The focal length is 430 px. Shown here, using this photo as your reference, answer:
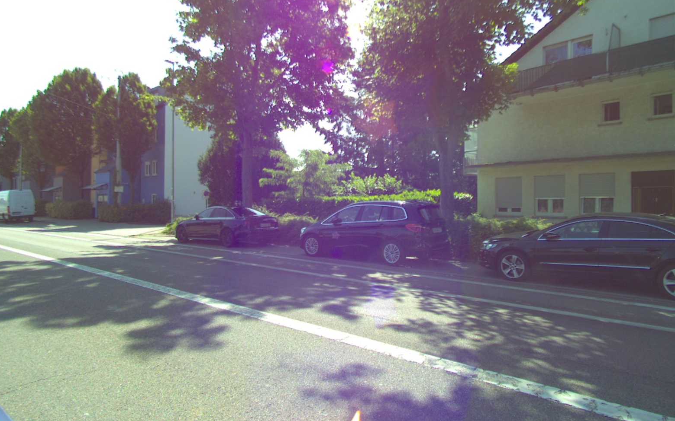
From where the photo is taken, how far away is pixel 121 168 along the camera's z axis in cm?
3280

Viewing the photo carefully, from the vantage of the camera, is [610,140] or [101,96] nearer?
[610,140]

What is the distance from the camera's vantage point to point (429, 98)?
13.2 metres

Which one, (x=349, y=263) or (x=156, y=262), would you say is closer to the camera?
(x=156, y=262)

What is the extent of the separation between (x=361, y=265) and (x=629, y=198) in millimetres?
11494

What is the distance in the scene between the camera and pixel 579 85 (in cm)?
1629

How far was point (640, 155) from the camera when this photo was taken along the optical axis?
14.9m

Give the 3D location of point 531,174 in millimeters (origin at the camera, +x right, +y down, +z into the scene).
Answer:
(8421, -1536, 18917)

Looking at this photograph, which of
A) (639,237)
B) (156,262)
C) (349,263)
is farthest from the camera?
(349,263)

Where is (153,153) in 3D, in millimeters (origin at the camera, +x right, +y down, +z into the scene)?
(-15252, -4636, 35357)

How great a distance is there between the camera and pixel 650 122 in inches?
617

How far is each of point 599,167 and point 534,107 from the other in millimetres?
3659

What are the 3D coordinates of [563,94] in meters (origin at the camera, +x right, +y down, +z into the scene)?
(9.21, -4.59, 17.60)

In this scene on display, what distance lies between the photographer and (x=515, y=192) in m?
19.5

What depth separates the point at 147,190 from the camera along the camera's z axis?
118 ft

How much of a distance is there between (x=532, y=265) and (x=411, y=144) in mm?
24334

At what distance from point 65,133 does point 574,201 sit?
125ft

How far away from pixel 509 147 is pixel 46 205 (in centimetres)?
4570

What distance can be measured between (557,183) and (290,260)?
12470 mm

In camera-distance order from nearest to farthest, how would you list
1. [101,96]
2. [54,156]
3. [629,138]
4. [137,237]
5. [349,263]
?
[349,263] < [629,138] < [137,237] < [101,96] < [54,156]

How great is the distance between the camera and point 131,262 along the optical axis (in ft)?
34.5

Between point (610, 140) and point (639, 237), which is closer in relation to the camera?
point (639, 237)

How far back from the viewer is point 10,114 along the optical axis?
52.3 metres
